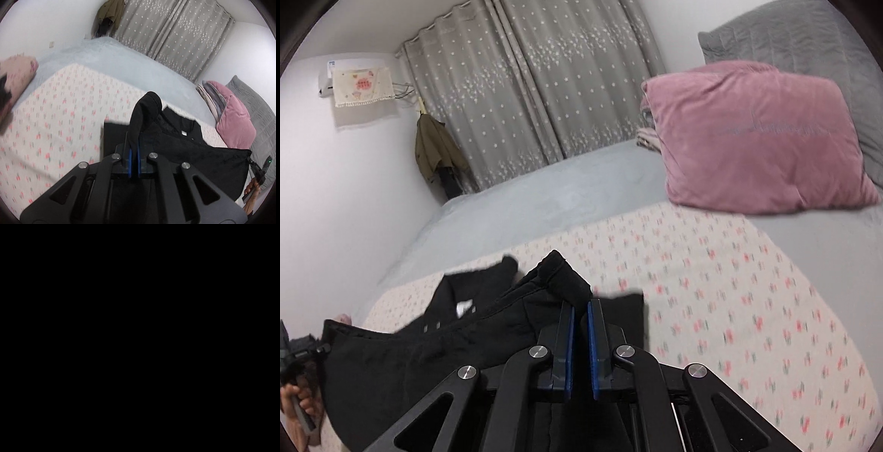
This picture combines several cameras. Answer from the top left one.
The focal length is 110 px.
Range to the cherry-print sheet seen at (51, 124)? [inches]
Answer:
About 8.9 in.
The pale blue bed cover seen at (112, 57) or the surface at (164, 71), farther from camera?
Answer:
The surface at (164, 71).
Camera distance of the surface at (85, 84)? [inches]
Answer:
About 15.5 in.
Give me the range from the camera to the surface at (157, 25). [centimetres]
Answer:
About 161.9 cm.
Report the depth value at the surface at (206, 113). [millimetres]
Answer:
About 783 mm.
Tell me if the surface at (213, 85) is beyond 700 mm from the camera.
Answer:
Yes.
